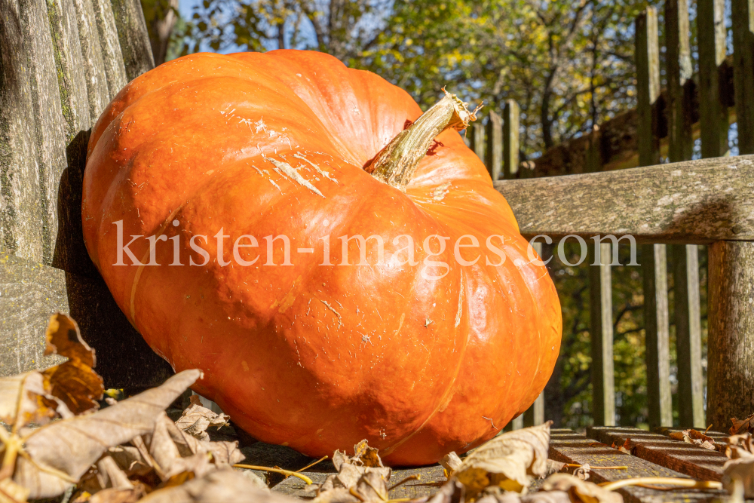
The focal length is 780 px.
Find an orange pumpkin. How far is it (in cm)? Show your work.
Location: (304, 307)
Endpoints: (105, 111), (531, 401)
Apparent span = √((531 − 105)² + (401 − 111)²) = 515 px
Real span ≈ 35.0 cm
Depth = focal length × real span ÷ apparent span = 780 × 35.0 ÷ 515 = 53.0 cm
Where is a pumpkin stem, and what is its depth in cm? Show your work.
Location: (418, 140)
Endpoints: (376, 178), (464, 102)
Apparent span = √((464 − 376)² + (178 − 102)²) = 116 px
Real span ≈ 9.0 cm
Depth = focal length × real span ÷ apparent span = 780 × 9.0 ÷ 116 = 60.5 cm
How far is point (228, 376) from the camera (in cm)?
51.4
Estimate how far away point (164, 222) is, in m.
0.522
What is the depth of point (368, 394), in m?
0.509
